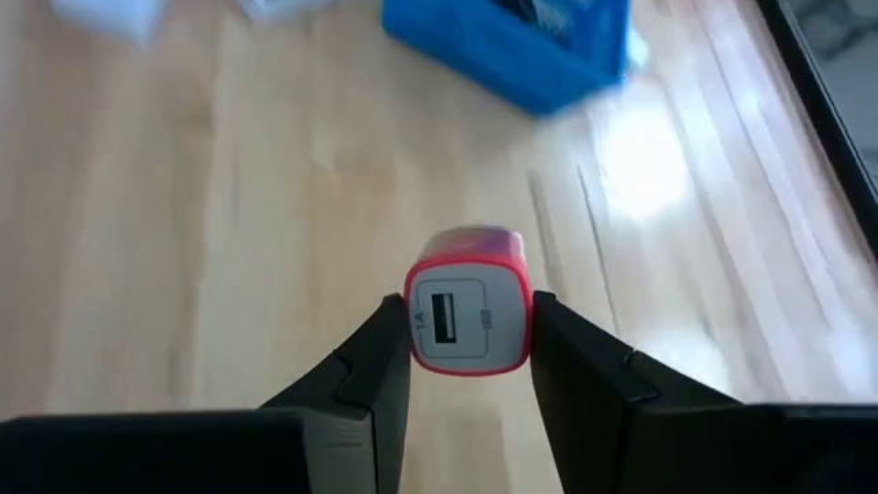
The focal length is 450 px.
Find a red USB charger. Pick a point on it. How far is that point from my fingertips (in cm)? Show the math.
Where the fingertips would meet: pixel (480, 319), depth ≈ 10.9 cm
Red USB charger: pixel (468, 281), depth ≈ 9.8 cm
Forward = object depth − fingertip depth = 9.8 − 10.9 = -1.1 cm
Right of the fingertips ≈ -0.4 cm
Down from the fingertips ≈ -1.0 cm
Distance = √(forward² + right² + down²) = √((-1.1)² + (-0.4)² + (-1.0)²) = 1.5 cm
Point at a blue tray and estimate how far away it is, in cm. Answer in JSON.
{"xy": [543, 74], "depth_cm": 26.6}
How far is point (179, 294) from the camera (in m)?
0.180
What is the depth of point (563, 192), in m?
0.290
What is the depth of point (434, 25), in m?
0.258
